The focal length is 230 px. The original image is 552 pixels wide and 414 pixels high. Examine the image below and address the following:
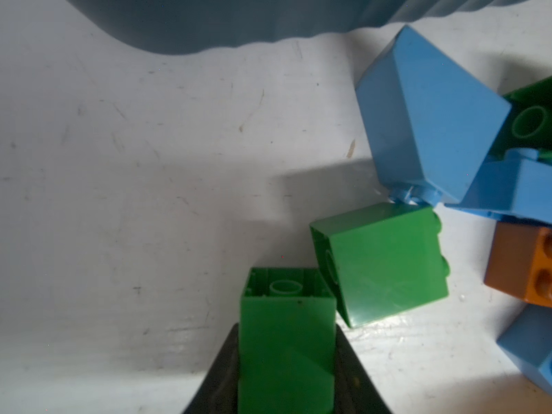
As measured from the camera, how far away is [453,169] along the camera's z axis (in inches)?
3.20

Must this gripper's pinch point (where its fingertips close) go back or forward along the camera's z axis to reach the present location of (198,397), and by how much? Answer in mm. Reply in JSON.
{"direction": "back", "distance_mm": 32}

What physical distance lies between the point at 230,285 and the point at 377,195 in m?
0.08

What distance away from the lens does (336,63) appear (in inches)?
4.02

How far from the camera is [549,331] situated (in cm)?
10.6

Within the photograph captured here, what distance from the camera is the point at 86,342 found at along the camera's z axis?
0.10m

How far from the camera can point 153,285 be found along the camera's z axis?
0.10 metres

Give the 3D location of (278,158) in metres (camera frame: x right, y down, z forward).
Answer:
(0.002, -0.021, 0.104)

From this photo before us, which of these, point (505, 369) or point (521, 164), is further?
point (505, 369)

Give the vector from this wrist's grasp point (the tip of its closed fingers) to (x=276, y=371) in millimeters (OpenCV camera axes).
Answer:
(-3, 1, -19)

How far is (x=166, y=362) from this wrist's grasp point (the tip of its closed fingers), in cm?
5.6

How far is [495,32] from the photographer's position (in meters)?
0.11

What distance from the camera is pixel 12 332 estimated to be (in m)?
0.10

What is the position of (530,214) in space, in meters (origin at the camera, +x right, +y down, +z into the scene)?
(0.096, 0.003, 0.084)

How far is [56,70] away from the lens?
0.314 feet

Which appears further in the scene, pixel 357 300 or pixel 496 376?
pixel 496 376

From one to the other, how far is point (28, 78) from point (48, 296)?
0.273 ft

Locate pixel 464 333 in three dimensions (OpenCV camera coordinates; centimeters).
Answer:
(9.7, 6.0, 11.7)

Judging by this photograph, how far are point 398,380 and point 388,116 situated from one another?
0.12 meters

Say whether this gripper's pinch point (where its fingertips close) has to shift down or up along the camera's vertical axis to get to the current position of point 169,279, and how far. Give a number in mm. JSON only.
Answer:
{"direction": "up", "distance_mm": 19}

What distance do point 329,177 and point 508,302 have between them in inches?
4.51

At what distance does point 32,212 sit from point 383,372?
171 millimetres

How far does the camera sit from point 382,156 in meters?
0.10

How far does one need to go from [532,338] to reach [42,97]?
0.24 m
